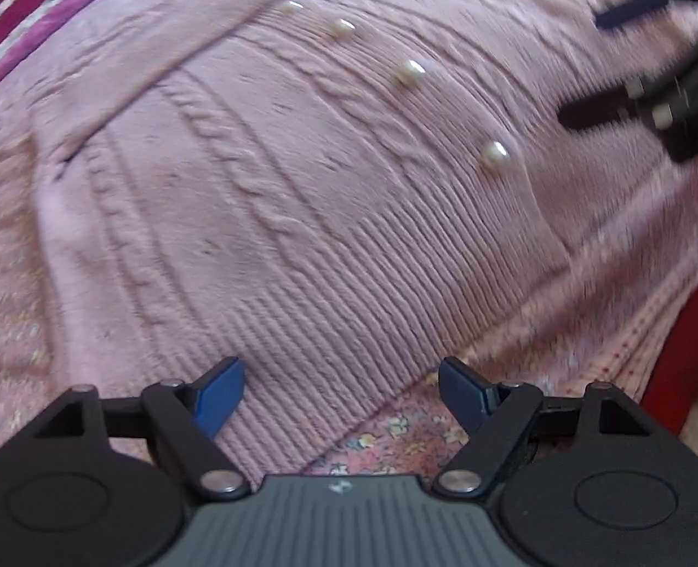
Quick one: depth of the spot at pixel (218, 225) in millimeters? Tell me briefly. It's 181 mm away.
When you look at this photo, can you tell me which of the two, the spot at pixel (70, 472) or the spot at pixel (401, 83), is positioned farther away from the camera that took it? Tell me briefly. The spot at pixel (401, 83) is farther.
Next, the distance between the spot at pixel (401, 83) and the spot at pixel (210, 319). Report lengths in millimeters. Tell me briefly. Around 152 mm.
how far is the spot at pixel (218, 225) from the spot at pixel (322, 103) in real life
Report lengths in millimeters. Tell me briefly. Approximately 85 mm.
